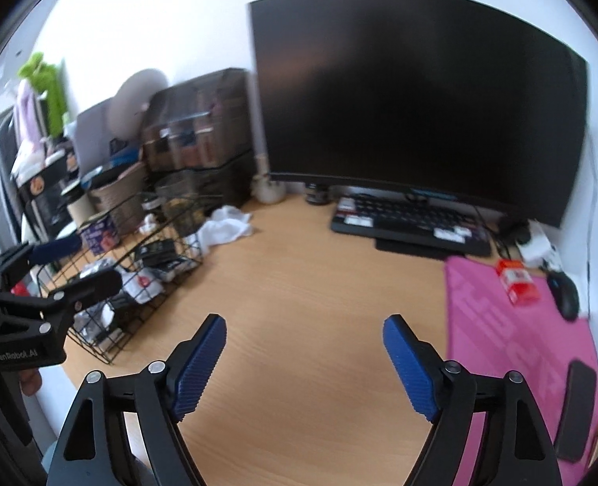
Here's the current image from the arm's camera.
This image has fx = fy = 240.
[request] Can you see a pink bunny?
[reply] No
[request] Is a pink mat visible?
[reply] Yes
